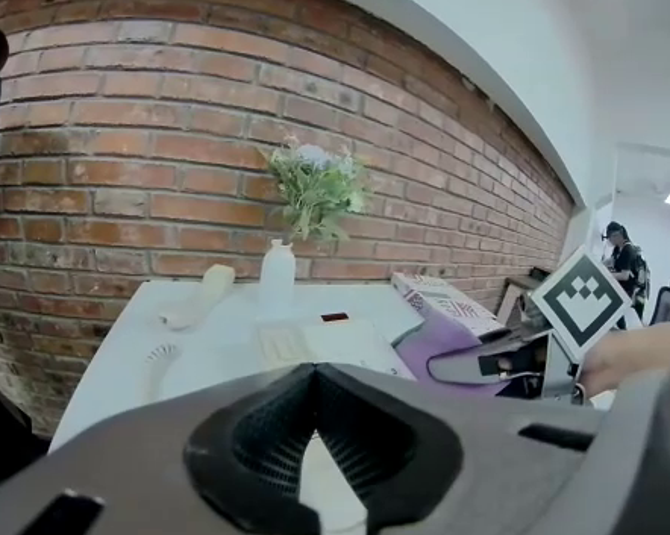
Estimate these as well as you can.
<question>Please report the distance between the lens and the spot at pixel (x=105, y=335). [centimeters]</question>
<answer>37.2</answer>
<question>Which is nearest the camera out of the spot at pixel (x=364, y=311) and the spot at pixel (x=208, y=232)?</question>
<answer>spot at pixel (x=208, y=232)</answer>
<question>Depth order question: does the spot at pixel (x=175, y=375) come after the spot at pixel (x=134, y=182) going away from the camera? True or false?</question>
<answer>false</answer>
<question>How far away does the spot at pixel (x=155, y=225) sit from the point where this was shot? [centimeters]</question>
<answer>36.5</answer>
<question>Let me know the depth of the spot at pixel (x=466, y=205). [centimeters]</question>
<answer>76.3</answer>
